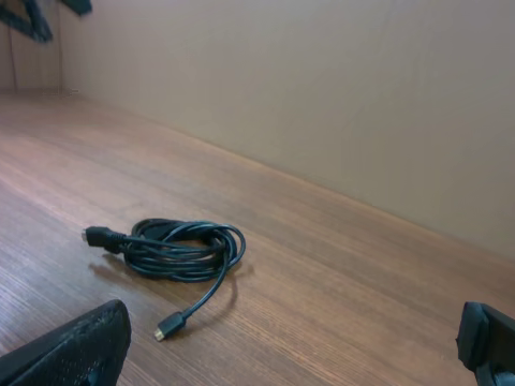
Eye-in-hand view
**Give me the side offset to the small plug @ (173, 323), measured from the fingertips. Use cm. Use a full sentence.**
The horizontal offset in the image from the tool tip to the small plug @ (173, 323) is 11.3 cm to the left.

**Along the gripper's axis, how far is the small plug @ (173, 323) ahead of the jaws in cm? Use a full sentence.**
Looking down the gripper's axis, the fingertips are behind the small plug @ (173, 323) by 15.8 cm.

